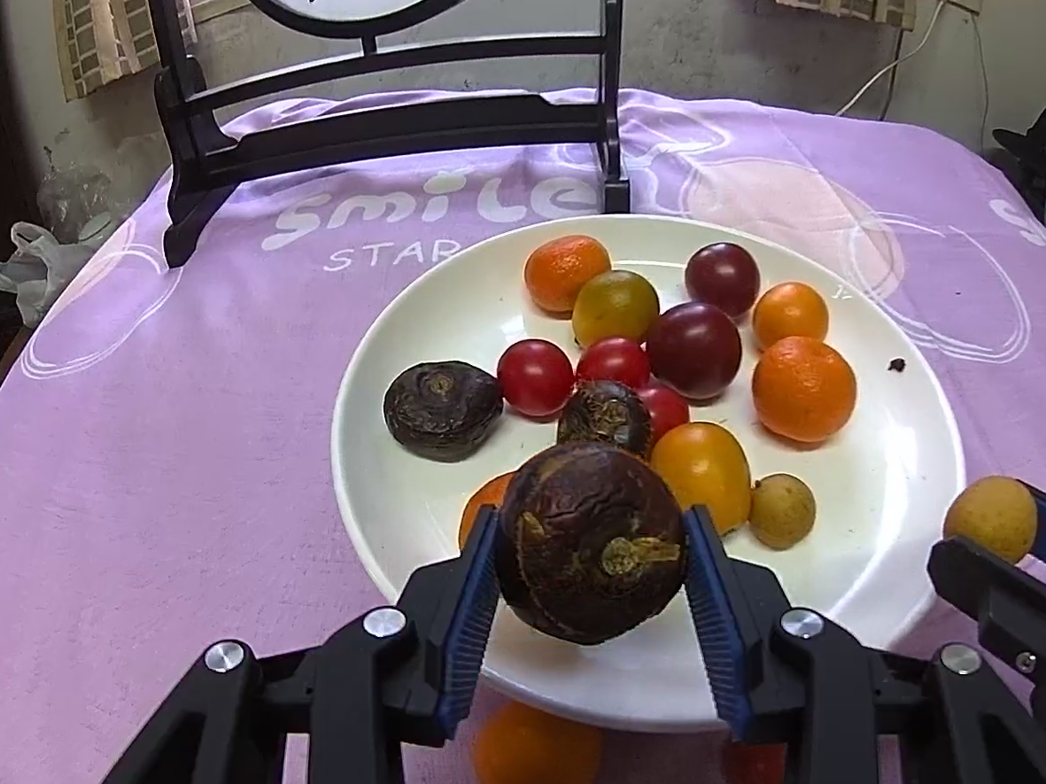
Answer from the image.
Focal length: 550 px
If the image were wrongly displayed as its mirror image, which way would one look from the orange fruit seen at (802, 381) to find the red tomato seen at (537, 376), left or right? right
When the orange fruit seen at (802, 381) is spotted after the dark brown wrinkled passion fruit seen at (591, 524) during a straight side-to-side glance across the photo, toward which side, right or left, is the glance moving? right
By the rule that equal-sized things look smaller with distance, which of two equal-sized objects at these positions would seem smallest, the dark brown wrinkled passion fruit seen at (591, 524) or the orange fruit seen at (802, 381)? the orange fruit
